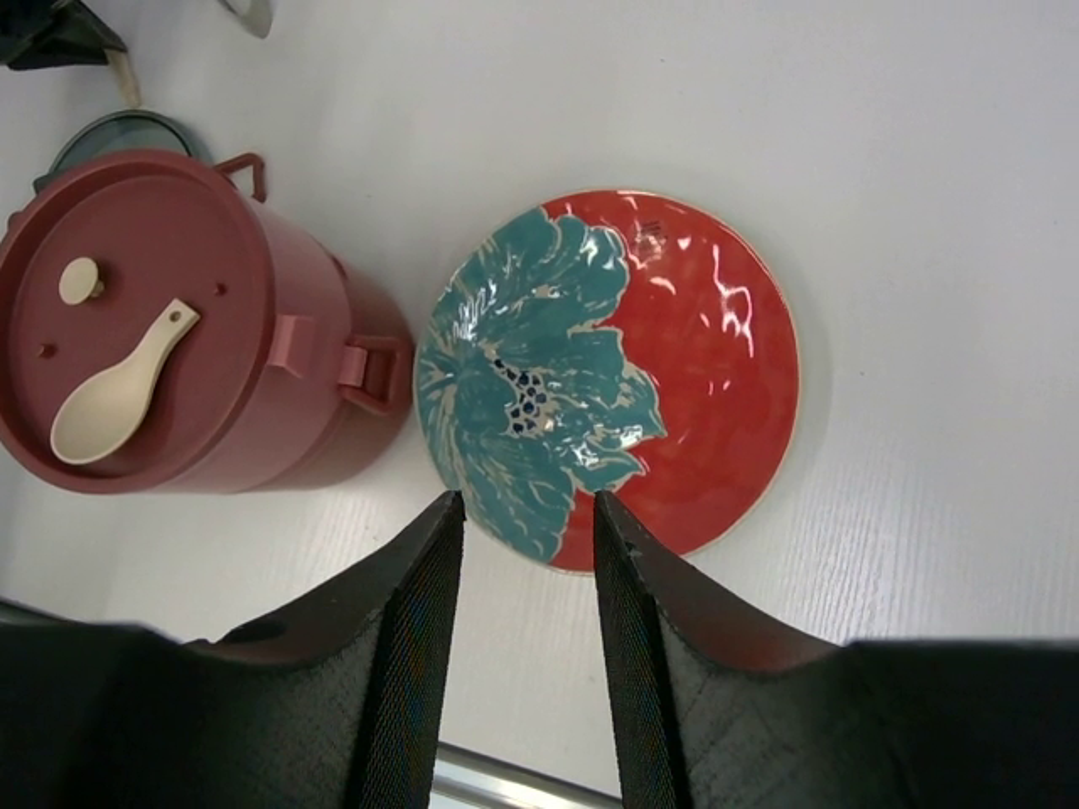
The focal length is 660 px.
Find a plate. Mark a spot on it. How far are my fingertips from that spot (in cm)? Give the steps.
Where the fingertips would meet: at (522, 500), depth ≈ 14.9 cm
Plate: at (609, 346), depth ≈ 37.9 cm
Ahead = object depth - fingertip depth = 37.9 - 14.9 = 23.0 cm
Right of the fingertips ≈ 4.4 cm
Down from the fingertips ≈ -5.7 cm
Distance = √(ahead² + right² + down²) = √(23.0² + 4.4² + (-5.7)²) = 24.1 cm
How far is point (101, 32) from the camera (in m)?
0.460
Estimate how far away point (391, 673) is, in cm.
7.6
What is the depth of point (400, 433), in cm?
41.2
